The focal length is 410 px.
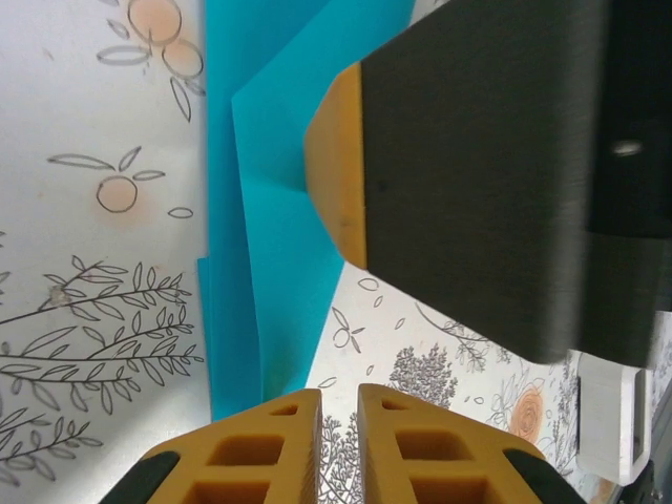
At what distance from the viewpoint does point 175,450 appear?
0.210 feet

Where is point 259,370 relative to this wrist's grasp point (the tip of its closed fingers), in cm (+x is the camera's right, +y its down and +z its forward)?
(-2.2, -0.2, 2.2)

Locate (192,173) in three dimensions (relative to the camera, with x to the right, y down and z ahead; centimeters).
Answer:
(-3.4, -1.9, 10.2)

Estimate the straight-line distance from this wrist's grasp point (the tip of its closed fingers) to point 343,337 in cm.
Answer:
4.5

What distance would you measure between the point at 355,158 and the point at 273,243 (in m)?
0.050

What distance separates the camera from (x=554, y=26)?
49 millimetres

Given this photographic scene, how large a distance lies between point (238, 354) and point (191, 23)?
8.5cm

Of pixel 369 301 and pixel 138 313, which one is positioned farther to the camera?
pixel 369 301

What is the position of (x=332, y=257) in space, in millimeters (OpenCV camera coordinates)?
(0, 2, 128)

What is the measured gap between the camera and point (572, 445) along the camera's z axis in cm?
28.2

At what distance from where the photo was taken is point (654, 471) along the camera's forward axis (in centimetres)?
40.9

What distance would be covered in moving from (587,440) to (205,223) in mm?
304

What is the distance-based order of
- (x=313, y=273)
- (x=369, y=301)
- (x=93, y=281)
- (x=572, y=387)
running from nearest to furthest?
(x=93, y=281) < (x=313, y=273) < (x=369, y=301) < (x=572, y=387)

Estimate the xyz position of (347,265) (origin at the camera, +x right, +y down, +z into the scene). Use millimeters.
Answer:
(5, 4, 137)

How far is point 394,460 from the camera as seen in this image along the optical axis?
0.061m

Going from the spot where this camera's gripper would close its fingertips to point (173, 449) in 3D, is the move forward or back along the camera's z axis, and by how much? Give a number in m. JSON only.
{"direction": "back", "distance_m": 0.029}

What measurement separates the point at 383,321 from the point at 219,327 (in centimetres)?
6.4

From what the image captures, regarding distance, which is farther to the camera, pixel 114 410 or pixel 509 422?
pixel 509 422

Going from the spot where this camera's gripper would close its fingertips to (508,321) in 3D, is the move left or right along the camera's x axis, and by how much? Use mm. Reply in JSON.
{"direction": "right", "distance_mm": 25}

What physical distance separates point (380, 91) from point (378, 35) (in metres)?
0.089

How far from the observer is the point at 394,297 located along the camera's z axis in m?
0.154

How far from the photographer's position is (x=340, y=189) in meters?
0.075

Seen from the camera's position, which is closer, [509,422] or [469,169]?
[469,169]

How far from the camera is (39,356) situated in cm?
8.3

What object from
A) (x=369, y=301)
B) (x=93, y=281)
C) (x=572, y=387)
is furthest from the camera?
(x=572, y=387)

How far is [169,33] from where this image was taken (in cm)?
9.7

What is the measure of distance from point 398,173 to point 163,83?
6.4cm
